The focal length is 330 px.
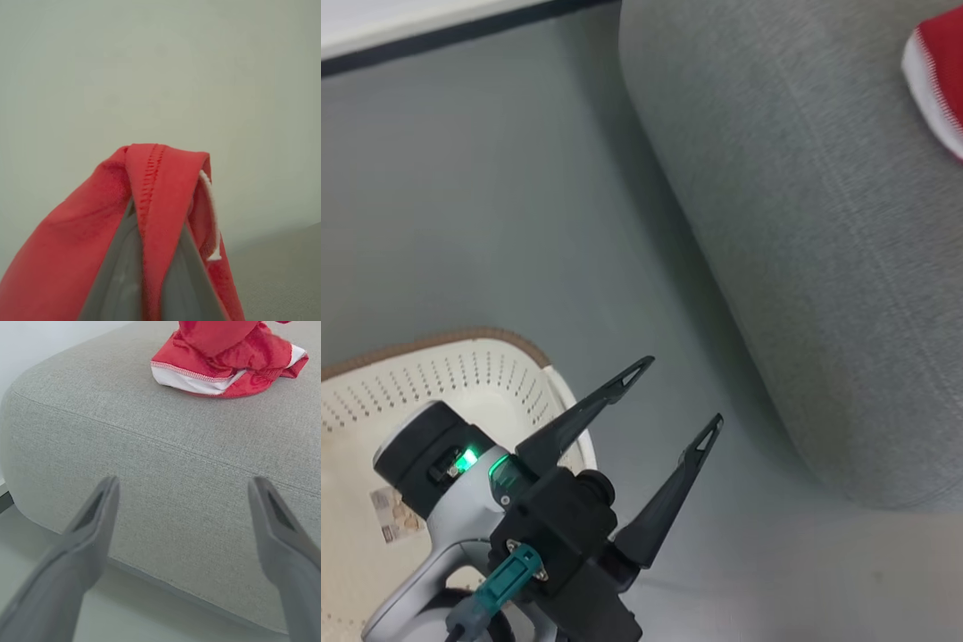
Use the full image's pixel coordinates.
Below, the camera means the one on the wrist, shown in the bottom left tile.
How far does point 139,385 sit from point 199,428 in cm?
10.9

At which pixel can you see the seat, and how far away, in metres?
(186,435), 0.382 metres

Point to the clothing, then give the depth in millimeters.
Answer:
(229,334), 356 millimeters

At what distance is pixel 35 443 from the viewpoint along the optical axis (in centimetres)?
44.8

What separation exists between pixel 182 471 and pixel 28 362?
43.7 centimetres

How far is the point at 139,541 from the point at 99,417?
0.172 meters

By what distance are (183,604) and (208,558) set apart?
199 mm

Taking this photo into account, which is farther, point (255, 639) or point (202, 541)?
point (255, 639)

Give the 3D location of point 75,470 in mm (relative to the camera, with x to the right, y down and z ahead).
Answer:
(-111, -15, 436)

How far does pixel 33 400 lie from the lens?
1.453 feet

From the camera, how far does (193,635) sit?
528mm

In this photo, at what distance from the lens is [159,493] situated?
1.294 ft

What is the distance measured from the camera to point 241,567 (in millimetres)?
390

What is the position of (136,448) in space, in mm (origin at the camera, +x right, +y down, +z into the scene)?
(-28, -40, 394)

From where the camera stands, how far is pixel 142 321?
0.610 m

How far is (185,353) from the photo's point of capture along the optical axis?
39.7 centimetres

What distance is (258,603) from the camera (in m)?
0.413

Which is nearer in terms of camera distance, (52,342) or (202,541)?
(202,541)

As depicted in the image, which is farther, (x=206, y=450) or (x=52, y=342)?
(x=52, y=342)
